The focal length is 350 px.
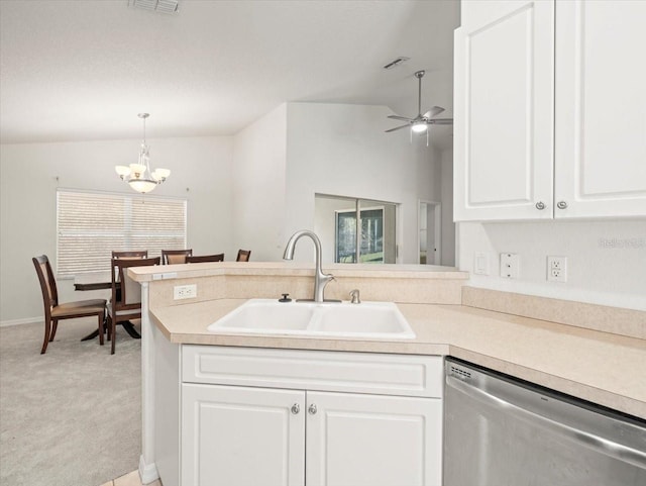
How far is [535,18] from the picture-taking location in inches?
48.3

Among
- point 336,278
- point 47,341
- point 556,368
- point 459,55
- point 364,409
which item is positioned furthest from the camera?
point 47,341

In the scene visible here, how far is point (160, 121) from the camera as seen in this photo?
4855mm

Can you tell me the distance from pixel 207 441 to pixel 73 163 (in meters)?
5.29

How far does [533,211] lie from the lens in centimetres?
126

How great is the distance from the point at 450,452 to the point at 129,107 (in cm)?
460

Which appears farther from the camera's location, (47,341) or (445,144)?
(445,144)

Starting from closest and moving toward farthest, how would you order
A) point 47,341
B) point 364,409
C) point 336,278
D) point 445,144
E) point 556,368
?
1. point 556,368
2. point 364,409
3. point 336,278
4. point 47,341
5. point 445,144

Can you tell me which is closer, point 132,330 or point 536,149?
point 536,149

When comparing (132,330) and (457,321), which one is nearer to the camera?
(457,321)

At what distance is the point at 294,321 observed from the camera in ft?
5.76

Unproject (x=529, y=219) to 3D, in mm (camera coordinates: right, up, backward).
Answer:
(757, 85, -1282)

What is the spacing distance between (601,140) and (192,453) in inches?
69.4

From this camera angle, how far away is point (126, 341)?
3.92 metres

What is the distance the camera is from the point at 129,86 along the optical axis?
3.52 meters

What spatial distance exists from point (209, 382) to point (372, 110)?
208 inches

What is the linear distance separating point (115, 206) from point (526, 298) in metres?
5.72

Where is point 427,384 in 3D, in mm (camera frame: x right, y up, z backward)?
(347, -470, -1162)

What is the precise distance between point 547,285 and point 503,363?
2.23ft

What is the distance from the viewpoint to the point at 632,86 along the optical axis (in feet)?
3.43

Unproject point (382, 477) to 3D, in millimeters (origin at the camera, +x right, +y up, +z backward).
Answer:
(202, -800, -1194)

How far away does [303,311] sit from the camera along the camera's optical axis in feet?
5.73

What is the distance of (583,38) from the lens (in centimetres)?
112
